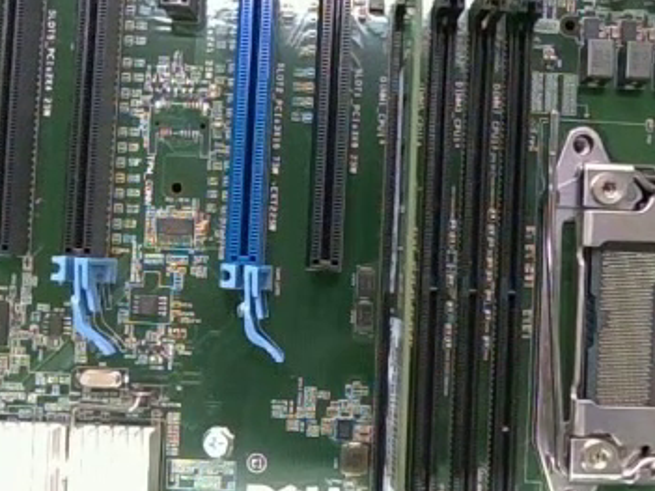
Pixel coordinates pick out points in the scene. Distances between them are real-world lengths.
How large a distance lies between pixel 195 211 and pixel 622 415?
0.12m

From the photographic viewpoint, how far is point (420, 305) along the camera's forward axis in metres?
0.19

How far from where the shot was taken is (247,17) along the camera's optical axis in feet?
0.63

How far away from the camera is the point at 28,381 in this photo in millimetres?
195

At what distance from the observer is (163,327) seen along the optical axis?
0.638 ft

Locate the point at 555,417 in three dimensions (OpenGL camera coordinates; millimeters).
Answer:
(60, -45, -189)

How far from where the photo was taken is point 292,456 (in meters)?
0.19

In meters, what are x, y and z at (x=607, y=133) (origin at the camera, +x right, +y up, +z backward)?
(0.076, 0.030, -0.195)

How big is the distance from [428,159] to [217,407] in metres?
0.09

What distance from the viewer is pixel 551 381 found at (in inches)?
7.47

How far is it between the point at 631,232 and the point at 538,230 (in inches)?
0.94

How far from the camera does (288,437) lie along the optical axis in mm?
192

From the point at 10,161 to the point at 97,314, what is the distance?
4.5 centimetres

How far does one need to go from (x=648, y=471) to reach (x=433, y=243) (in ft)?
0.27

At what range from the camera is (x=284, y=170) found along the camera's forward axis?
0.645 ft

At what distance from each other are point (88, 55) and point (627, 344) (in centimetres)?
16.0

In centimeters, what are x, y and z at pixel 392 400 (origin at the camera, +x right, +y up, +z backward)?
(1.7, -4.1, -19.0)

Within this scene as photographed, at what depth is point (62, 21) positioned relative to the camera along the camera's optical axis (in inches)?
7.88
